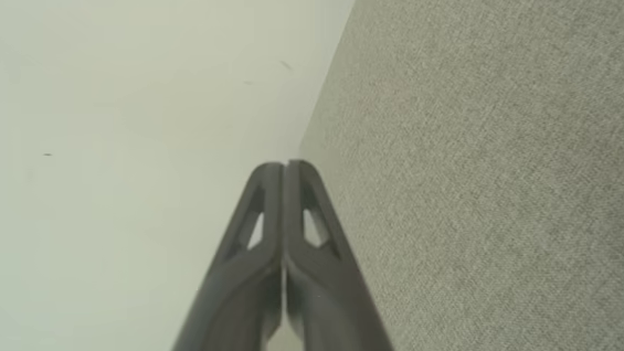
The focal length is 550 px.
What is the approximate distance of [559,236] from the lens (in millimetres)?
189

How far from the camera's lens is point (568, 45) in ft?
0.661

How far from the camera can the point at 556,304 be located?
18.5cm

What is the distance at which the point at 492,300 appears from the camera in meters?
0.213

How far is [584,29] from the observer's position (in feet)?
0.645

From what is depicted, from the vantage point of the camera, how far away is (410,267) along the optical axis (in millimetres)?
269

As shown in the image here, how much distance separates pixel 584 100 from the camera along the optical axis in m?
0.190

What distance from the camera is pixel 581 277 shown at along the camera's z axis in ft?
0.583

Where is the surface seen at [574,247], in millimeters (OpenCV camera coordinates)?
(87, 24, 182)

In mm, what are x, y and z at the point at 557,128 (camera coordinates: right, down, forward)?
(89, -17, 199)

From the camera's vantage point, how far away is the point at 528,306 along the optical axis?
0.196 meters

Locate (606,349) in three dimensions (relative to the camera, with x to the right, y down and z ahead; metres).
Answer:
(0.089, 0.053, 0.166)
